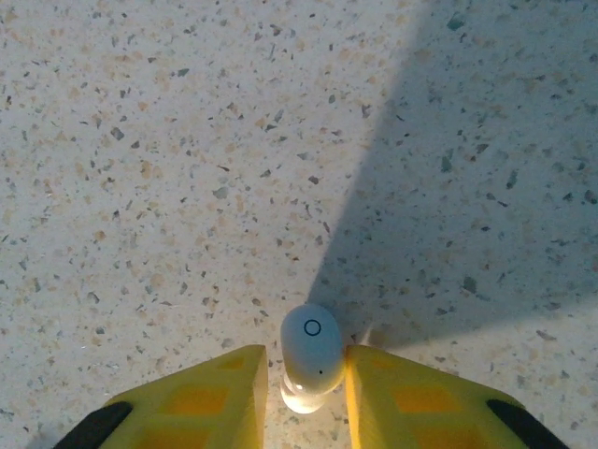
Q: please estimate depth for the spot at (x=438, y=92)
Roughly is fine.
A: about 9cm
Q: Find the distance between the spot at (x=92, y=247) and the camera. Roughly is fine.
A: about 11cm
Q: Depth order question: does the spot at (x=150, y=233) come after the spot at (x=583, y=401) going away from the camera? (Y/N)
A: Y
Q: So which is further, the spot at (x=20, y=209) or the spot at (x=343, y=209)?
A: the spot at (x=20, y=209)
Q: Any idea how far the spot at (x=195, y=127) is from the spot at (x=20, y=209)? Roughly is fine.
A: about 7cm
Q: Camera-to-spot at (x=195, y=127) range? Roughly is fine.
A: about 11cm
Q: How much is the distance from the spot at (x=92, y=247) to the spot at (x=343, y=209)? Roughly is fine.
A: about 8cm
